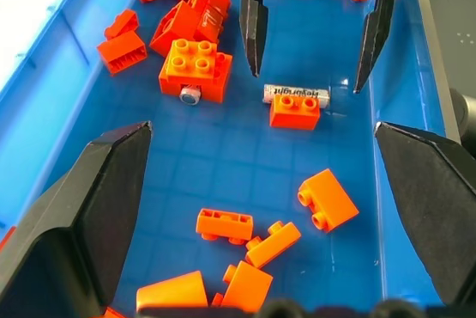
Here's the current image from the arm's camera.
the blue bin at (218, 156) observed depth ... 22 cm
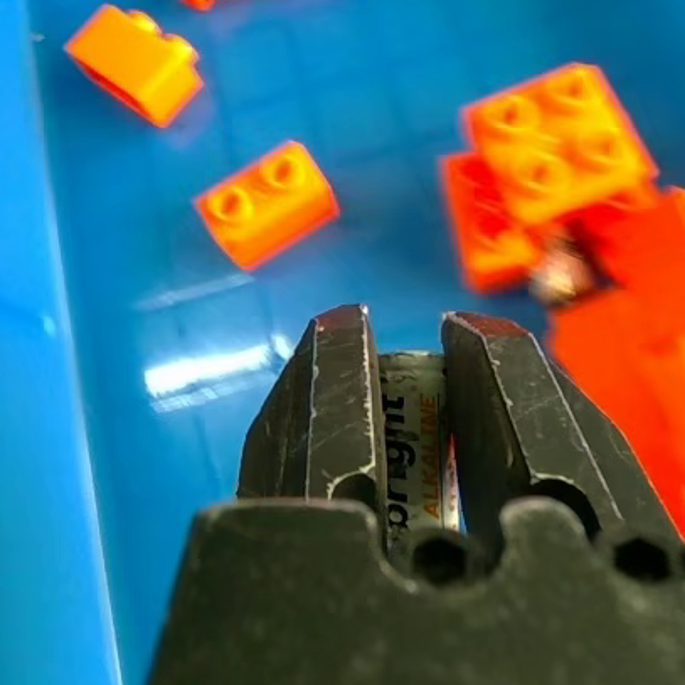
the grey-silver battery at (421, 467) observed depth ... 10 cm
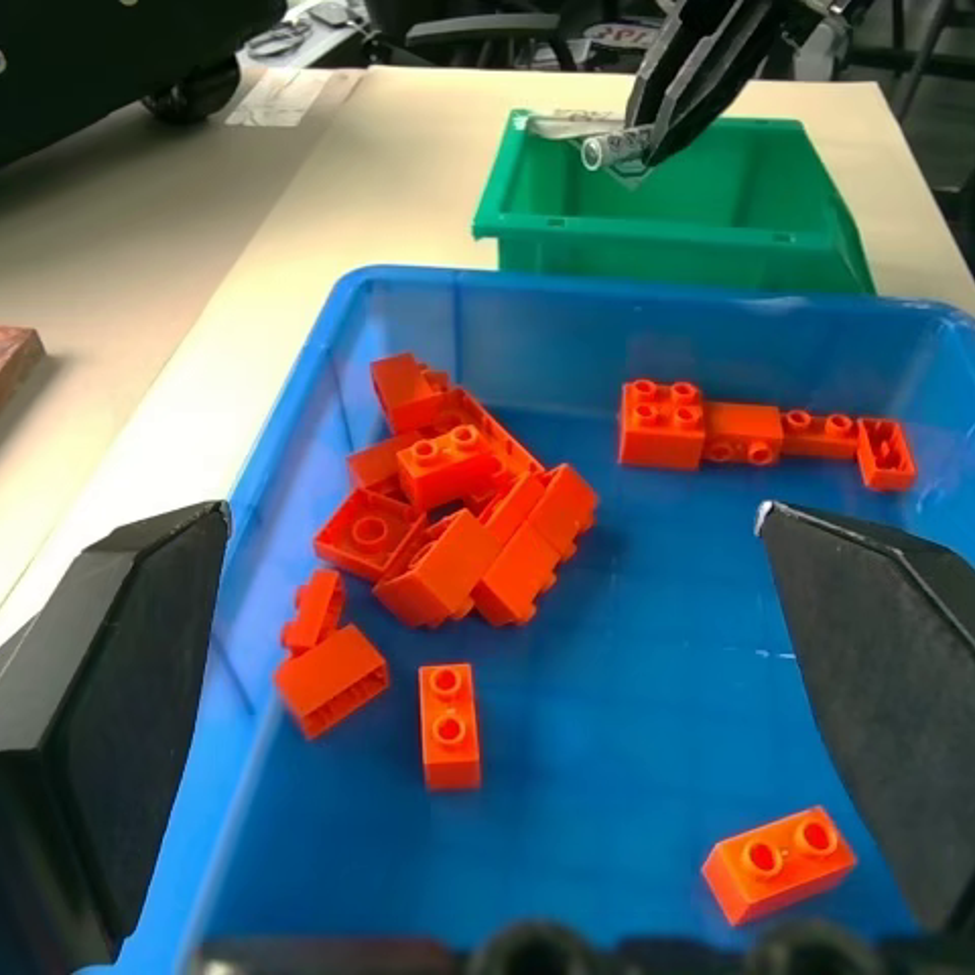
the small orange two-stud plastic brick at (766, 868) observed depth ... 19 cm
